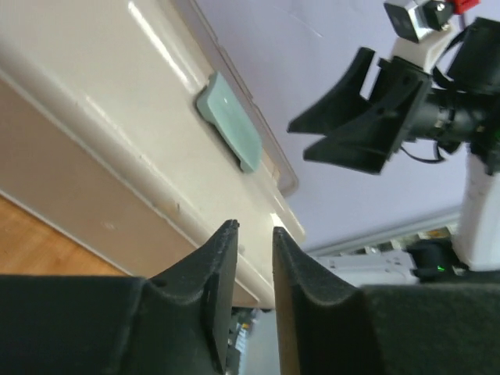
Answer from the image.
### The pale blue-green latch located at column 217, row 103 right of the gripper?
No.

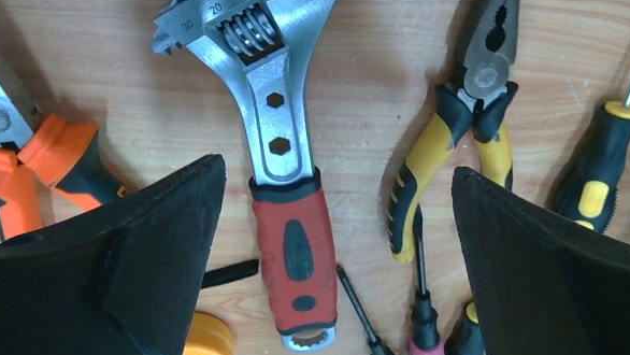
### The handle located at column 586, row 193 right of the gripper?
Yes.

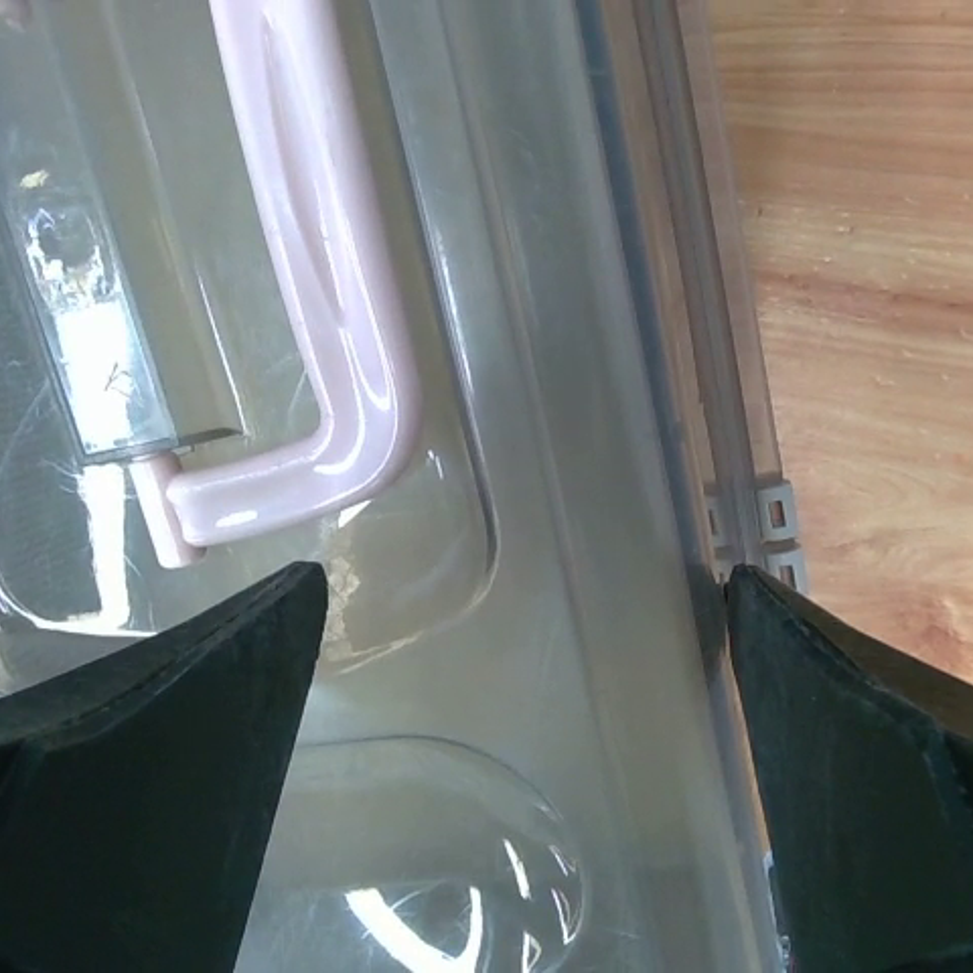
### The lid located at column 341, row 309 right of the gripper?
No.

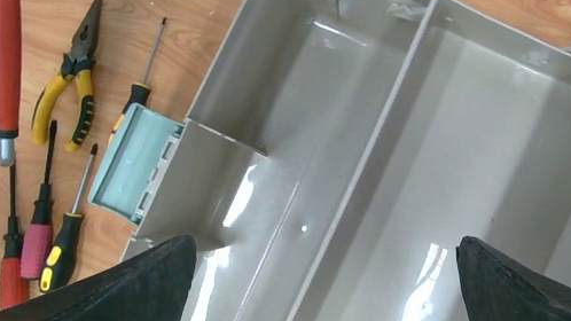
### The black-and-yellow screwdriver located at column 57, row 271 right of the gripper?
No.

